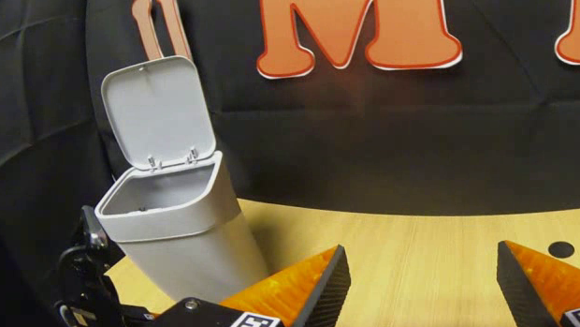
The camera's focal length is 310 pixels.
viewer distance to the spot at (325, 322): 110 millimeters
viewer distance to the spot at (261, 288): 120 millimeters
viewer distance to the spot at (206, 309): 93 millimeters
viewer distance to the spot at (152, 136): 613 millimeters
viewer distance to the spot at (164, 130): 605 millimeters
viewer distance to the spot at (246, 326): 84 millimeters
measured depth of the spot at (160, 84): 550 millimeters
d(the spot at (152, 136), the spot at (206, 309)): 596 millimeters
